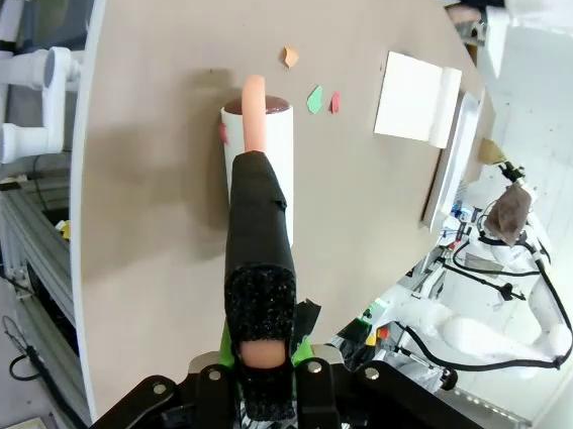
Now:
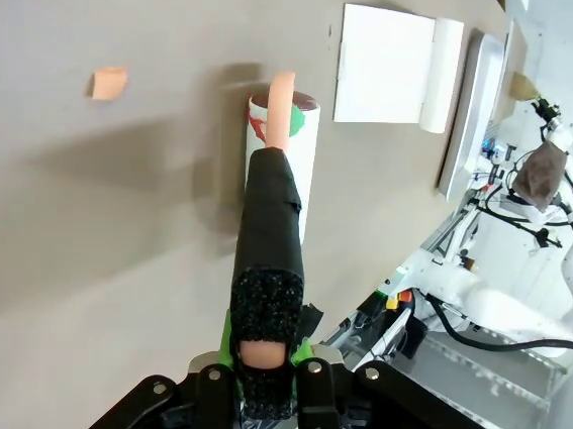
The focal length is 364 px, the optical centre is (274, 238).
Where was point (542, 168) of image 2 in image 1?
[510, 207]
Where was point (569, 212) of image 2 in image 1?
[534, 252]
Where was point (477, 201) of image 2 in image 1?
[443, 259]
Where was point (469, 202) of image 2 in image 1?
[436, 260]
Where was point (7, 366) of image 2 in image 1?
[158, 244]
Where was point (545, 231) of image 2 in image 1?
[509, 286]
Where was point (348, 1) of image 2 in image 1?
[390, 49]
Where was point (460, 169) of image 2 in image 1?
[439, 210]
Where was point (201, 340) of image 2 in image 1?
hidden
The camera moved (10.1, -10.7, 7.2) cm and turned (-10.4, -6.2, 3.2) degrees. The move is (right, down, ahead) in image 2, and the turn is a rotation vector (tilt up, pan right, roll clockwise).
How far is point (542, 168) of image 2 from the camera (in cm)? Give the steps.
Same point in image 1: (510, 207)
Lens distortion: too large to triangulate
Depth ~ 69.5 cm
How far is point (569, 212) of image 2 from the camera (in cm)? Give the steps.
Same point in image 1: (534, 252)
Lens distortion: too large to triangulate
Depth ~ 87.6 cm
